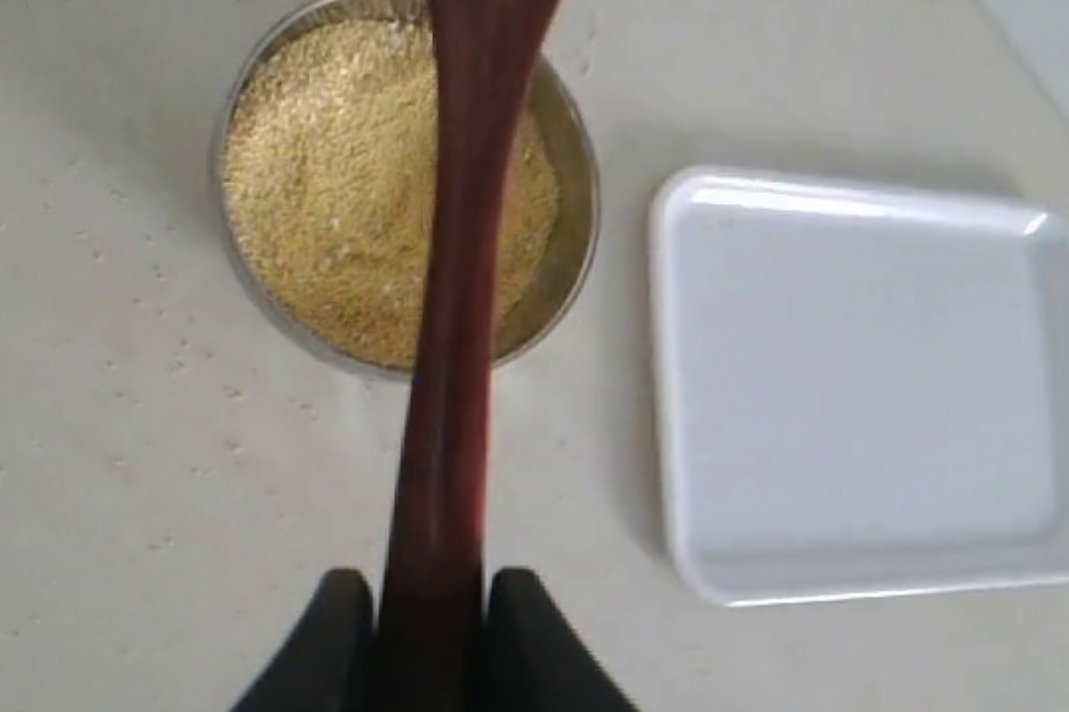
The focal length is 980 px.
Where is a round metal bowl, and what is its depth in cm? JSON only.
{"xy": [546, 302], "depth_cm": 35.6}
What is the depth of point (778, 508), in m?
0.450
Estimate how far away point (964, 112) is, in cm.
52.1
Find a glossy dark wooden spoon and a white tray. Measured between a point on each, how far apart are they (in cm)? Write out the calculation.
Glossy dark wooden spoon: at (441, 512), depth: about 10.6 cm
White tray: at (863, 344), depth: about 47.7 cm
Offset in the image plane: about 21.0 cm
Depth offset = 47.7 - 10.6 = 37.1 cm
Total distance = sqrt(offset in the image plane^2 + depth offset^2) = sqrt(21.0^2 + 37.1^2) = 42.6 cm
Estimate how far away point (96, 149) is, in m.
0.356
